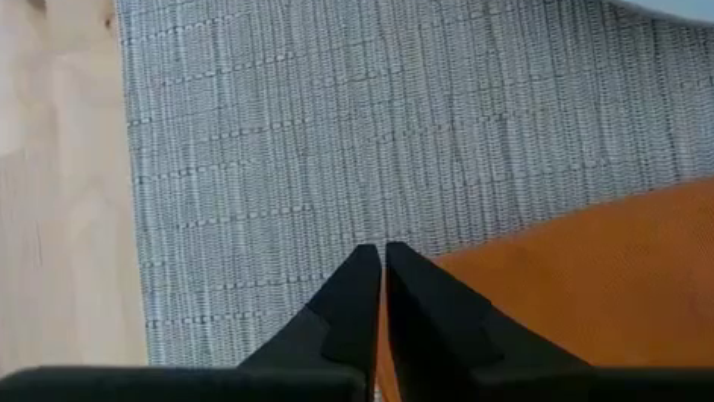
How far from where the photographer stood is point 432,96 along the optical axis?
0.169 m

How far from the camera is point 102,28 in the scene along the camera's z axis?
19.4cm

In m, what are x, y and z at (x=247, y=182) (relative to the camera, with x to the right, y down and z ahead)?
(-0.041, -0.007, 0.182)

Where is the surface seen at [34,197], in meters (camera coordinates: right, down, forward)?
(-0.136, -0.001, 0.200)

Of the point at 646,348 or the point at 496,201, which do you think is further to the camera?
the point at 496,201

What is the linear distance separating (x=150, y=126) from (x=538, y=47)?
146 mm

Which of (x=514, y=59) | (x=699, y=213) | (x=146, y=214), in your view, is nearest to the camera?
(x=699, y=213)

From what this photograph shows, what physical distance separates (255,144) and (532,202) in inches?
3.92

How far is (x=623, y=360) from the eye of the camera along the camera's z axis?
144 mm

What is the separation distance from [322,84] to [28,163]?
5.18 inches

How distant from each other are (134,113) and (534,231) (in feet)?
0.507

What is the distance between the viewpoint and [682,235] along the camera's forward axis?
141 mm

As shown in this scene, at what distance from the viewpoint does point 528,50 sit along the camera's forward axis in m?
0.164

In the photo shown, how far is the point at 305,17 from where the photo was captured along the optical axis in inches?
6.99

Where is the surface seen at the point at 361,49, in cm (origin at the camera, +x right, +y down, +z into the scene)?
(0.1, -5.4, 17.4)

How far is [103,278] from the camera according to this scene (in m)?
0.194

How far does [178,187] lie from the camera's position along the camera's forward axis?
18.7cm

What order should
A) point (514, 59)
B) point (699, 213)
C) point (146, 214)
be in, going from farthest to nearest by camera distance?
point (146, 214), point (514, 59), point (699, 213)

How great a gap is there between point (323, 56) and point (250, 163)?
0.155ft

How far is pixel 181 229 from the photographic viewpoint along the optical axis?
0.187m

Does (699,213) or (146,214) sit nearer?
(699,213)

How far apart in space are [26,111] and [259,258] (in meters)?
0.122

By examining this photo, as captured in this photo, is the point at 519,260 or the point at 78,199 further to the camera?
the point at 78,199
